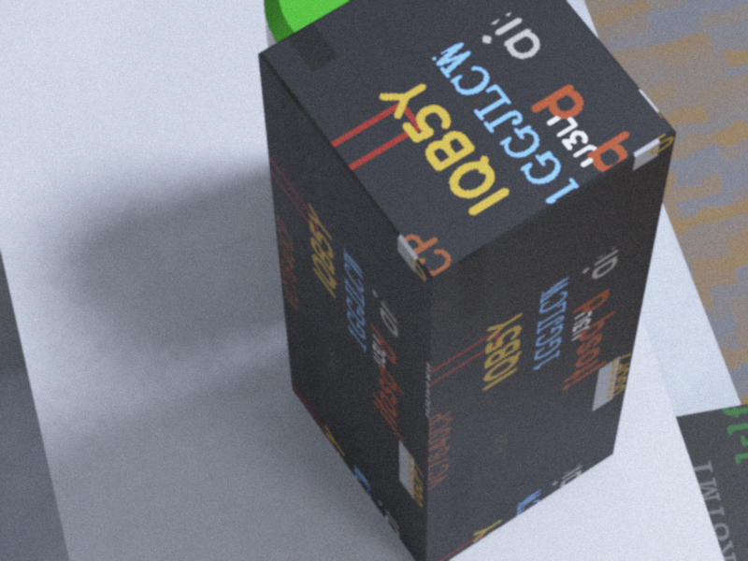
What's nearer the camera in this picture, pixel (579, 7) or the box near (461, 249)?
the box near (461, 249)
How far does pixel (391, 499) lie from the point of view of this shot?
723mm
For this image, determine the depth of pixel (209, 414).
761mm
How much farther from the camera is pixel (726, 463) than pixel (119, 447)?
336mm
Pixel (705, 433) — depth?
1098mm
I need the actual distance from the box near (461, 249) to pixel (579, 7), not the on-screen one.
691mm
